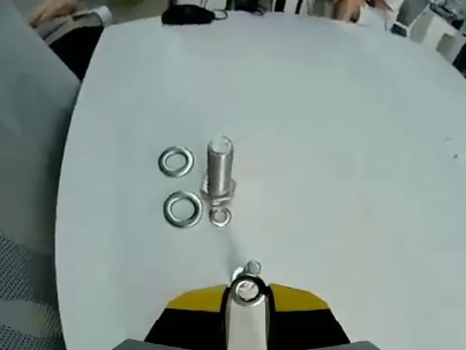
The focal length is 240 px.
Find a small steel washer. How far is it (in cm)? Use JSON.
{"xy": [174, 172], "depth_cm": 23.4}
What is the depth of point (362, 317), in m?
0.175
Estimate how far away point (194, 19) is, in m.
0.413
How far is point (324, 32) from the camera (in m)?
0.465
